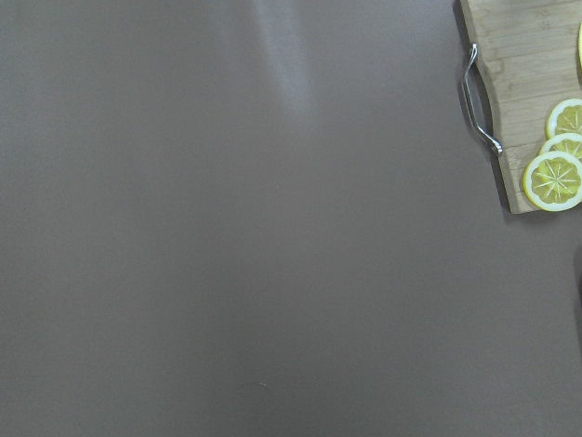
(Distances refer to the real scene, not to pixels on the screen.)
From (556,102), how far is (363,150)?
7.57 inches

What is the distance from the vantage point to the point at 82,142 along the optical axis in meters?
0.442

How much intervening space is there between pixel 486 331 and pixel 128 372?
1.149ft

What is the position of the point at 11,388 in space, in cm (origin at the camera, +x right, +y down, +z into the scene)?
(-27.1, 16.5, 41.6)

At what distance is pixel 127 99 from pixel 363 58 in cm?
24.7

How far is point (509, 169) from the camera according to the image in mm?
421

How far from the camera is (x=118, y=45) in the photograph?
0.452 meters

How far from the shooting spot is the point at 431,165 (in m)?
0.437

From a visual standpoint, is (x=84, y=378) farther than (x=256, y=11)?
No

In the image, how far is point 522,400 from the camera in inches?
16.33

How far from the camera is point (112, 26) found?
0.454 meters

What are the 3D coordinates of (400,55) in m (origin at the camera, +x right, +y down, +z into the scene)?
(0.113, -0.169, 0.449)

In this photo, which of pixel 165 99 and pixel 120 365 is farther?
pixel 165 99

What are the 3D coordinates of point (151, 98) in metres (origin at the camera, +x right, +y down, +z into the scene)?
(-0.144, -0.124, 0.446)

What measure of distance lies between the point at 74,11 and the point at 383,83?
33.3 centimetres

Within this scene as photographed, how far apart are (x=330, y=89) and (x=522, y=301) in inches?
11.24

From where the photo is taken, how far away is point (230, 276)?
42.7 cm

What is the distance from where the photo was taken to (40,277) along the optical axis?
0.427 meters

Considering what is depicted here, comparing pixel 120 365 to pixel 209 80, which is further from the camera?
pixel 209 80

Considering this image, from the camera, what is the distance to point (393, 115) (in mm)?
443

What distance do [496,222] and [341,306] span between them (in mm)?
176
